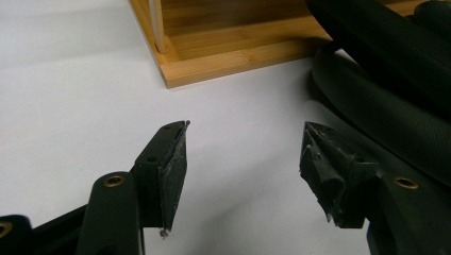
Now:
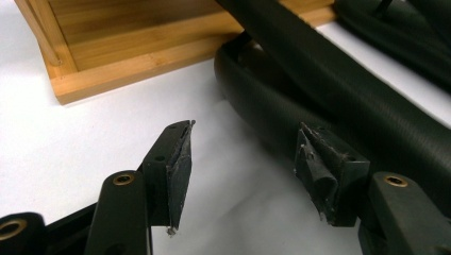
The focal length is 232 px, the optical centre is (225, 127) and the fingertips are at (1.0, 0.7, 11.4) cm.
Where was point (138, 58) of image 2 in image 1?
[232, 53]
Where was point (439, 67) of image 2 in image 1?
out of view
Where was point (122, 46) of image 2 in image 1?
[215, 41]
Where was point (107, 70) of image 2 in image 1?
[206, 61]
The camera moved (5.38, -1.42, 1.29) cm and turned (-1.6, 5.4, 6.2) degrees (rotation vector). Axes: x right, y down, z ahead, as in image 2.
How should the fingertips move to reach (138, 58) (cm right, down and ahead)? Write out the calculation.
Same point in image 1: (232, 53)
Lens distortion: small
With the camera's turn undone = (232, 53) rotated by (1.6, -5.4, -6.2) degrees = (202, 46)
Disparity in x = 202 - 138 = 64 px
Pixels from centre = 202 - 225 = -23 px
Depth = (focal length × move right - pixels from centre × move ahead) / disparity = (232 × 5.38 - (-23) × 1.29) / 64 = (1248.16 - (-29.67)) / 64 = 1277.83 / 64 = 20.0 cm
Right of the camera = (x - centre x) × depth / focal length = (138 - 225) × 20.0 / 232 = -7.5 cm
Down from the camera = (y - centre y) × depth / focal length = (58 - 127) × 20.0 / 232 = -5.9 cm
From the fingertips = (right, down, depth) - fingertips = (-7.5, -5.9, 20.0) - (1.0, 0.7, 11.4) = (-8.5, -6.6, 8.6) cm
Would the fingertips close on that exact spot? no
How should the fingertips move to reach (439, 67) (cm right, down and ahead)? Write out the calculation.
Same point in image 1: out of view, so can't triangulate
Depth ≈ 23.4 cm
Right of the camera ≈ 21.9 cm
Down from the camera ≈ -6.1 cm
From the fingertips = (right, down, depth) - fingertips = (21.9, -6.1, 23.4) - (1.0, 0.7, 11.4) = (20.9, -6.8, 12.0) cm
Would the fingertips close on that exact spot? no
